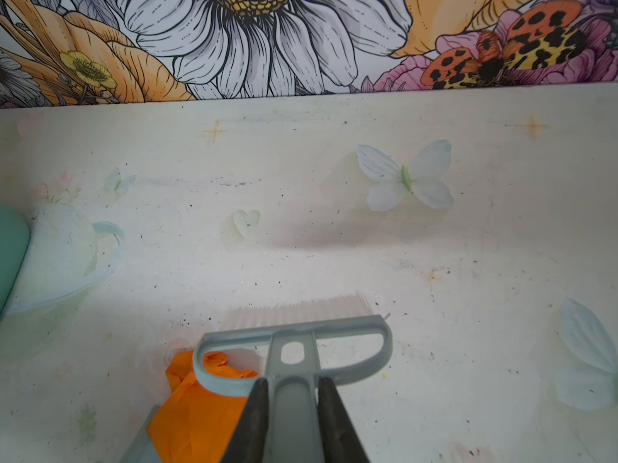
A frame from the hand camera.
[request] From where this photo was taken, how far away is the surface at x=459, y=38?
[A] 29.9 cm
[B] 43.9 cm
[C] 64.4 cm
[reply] [A] 29.9 cm
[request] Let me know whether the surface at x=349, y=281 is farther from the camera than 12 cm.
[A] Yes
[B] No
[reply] [A] Yes
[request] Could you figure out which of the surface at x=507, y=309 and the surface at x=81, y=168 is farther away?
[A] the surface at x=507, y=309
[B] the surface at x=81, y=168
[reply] [B] the surface at x=81, y=168
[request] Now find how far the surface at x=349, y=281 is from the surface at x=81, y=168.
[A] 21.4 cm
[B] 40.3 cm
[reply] [B] 40.3 cm
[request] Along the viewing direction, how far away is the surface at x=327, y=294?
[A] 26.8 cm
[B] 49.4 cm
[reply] [A] 26.8 cm
